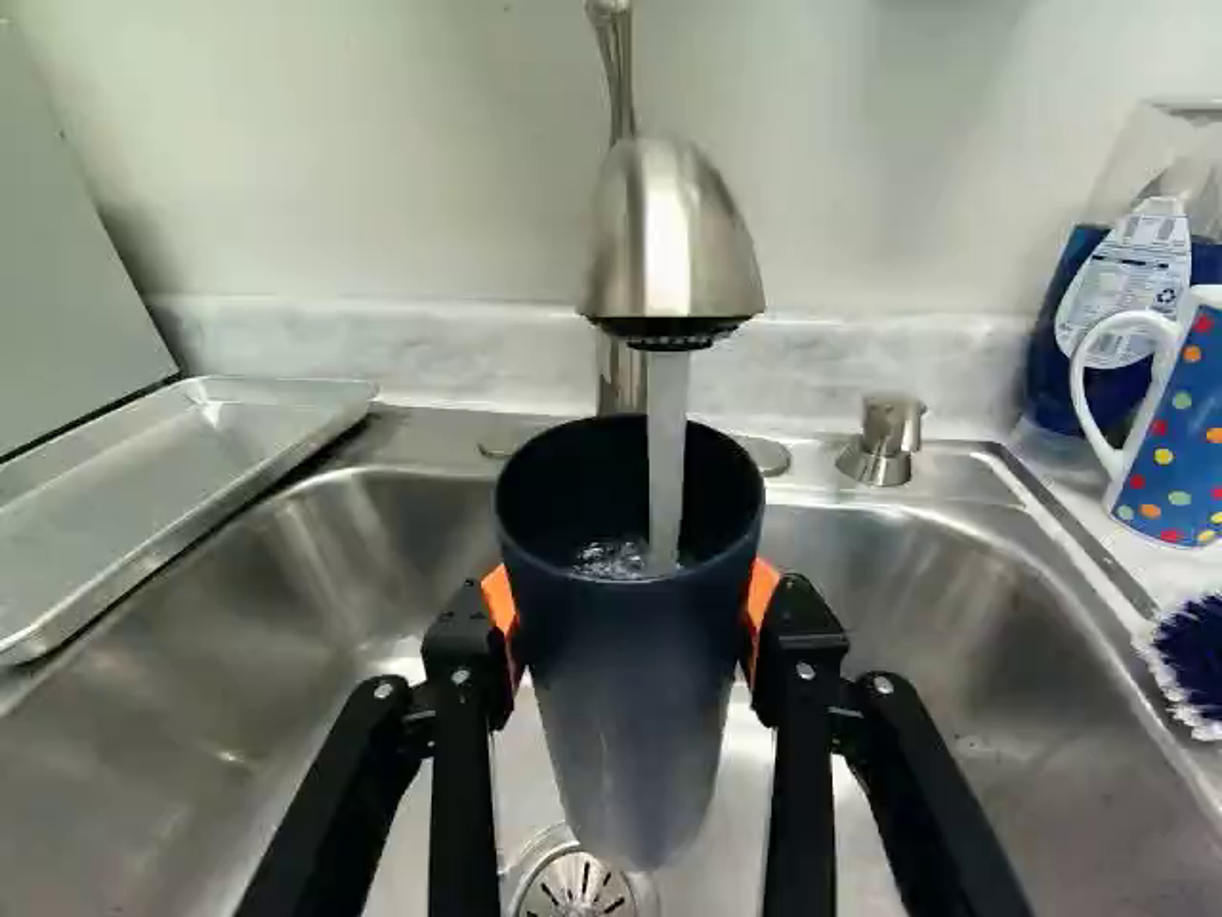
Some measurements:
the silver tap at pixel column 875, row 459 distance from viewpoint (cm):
34.3
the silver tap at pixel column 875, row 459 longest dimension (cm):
6.7
